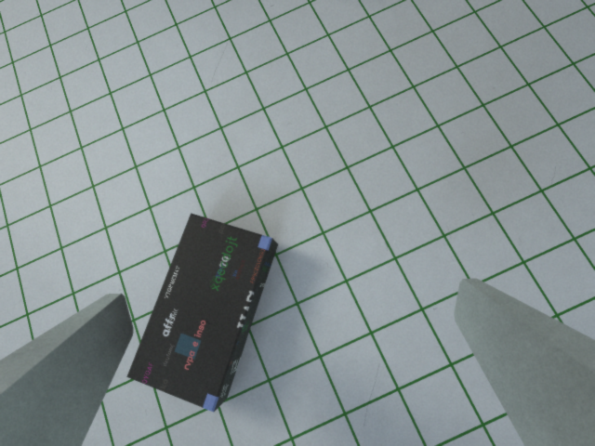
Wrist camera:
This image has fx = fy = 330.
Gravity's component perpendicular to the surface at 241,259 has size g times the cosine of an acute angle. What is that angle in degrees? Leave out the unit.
0
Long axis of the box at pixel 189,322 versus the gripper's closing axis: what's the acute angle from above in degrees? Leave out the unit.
70
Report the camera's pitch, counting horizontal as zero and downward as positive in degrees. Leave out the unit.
76
